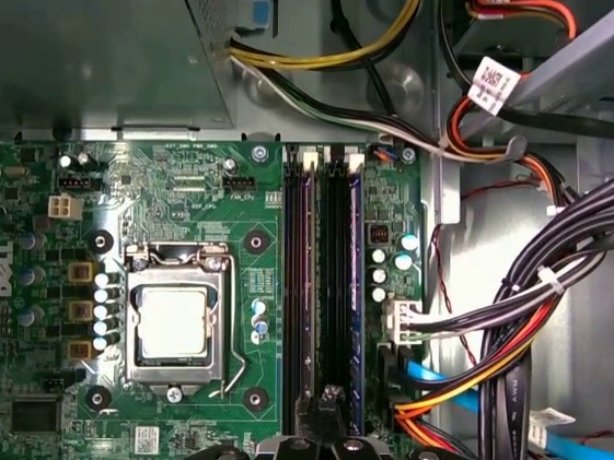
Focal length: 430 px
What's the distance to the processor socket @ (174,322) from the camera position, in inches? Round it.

approx. 8 inches

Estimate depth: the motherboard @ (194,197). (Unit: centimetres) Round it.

approx. 21 centimetres

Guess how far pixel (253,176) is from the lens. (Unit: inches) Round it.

approx. 8 inches

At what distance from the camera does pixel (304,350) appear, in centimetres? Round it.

approx. 20 centimetres

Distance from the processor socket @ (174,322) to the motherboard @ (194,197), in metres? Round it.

approx. 0.06 metres

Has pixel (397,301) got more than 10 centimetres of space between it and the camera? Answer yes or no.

yes

